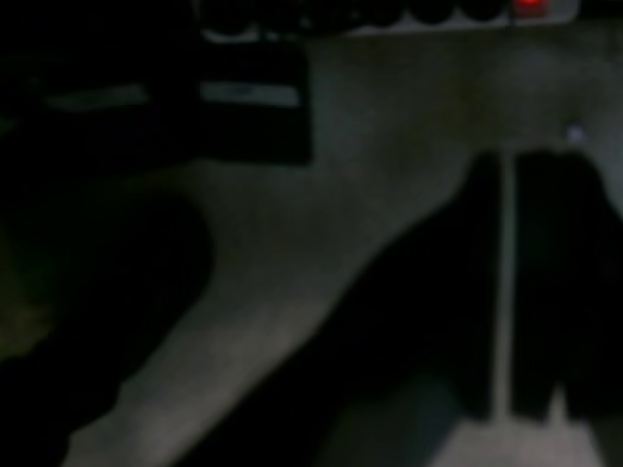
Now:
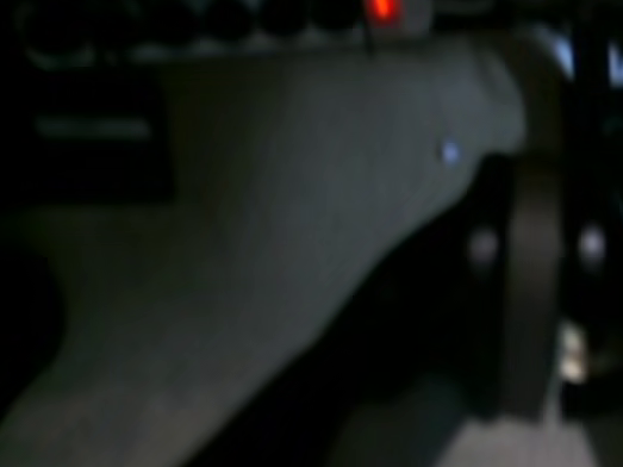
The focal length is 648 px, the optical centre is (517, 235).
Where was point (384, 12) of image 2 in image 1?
[530, 1]
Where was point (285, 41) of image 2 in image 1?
[431, 24]
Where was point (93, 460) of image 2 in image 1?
[229, 382]
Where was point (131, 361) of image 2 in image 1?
[266, 301]
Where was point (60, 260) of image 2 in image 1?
[210, 207]
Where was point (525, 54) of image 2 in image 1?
out of view
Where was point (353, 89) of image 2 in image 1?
[488, 67]
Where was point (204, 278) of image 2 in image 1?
[335, 234]
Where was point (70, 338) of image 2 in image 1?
[216, 276]
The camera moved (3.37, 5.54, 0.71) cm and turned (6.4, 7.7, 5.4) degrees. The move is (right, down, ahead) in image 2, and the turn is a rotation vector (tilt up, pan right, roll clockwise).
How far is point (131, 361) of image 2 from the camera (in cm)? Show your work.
In image 1: (266, 301)
Lens distortion: small
With the camera's turn undone = (266, 301) rotated by (-6.4, -7.7, -5.4) degrees = (165, 412)
Shift in y = 412 - 361 = 51 px
Pixels from centre = 412 - 235 = 177 px
Depth = (focal length × move down - pixels from centre × move ahead) / shift = (648 × 5.54 - 177 × 0.71) / 51 = (3589.92 - 125.67) / 51 = 3464.25 / 51 = 67.9 cm
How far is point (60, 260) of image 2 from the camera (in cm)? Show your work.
In image 1: (210, 207)
Lens distortion: small
With the camera's turn undone = (210, 207) rotated by (-6.4, -7.7, -5.4) degrees = (96, 316)
Shift in y = 316 - 260 = 56 px
Pixels from centre = 316 - 235 = 81 px
Depth = (focal length × move down - pixels from centre × move ahead) / shift = (648 × 5.54 - 81 × 0.71) / 56 = (3589.92 - 57.51) / 56 = 3532.41 / 56 = 63.1 cm
